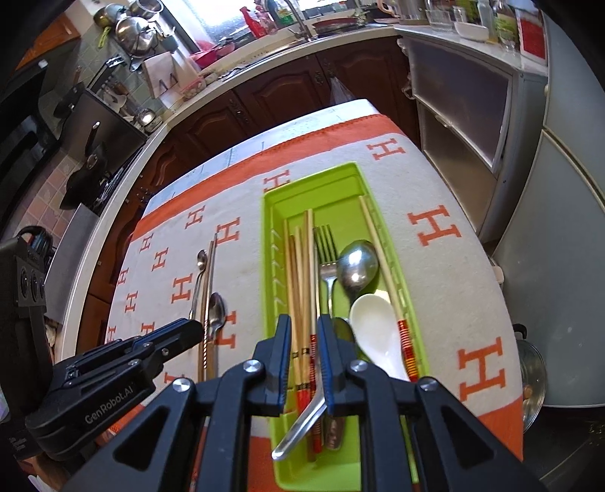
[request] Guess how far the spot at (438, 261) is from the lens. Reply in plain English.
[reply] Along the camera's viewing axis, the spot at (438, 261) is 19 centimeters out.
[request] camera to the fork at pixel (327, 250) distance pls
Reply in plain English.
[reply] From the lens, the fork at pixel (327, 250) is about 23 centimeters away.
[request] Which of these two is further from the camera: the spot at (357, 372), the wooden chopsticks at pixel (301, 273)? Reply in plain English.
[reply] In this photo, of the spot at (357, 372) and the wooden chopsticks at pixel (301, 273), the more distant one is the wooden chopsticks at pixel (301, 273).
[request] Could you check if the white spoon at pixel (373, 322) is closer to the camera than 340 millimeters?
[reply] Yes
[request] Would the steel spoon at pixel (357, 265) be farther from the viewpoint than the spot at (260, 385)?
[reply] Yes
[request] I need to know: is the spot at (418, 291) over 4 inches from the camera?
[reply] Yes
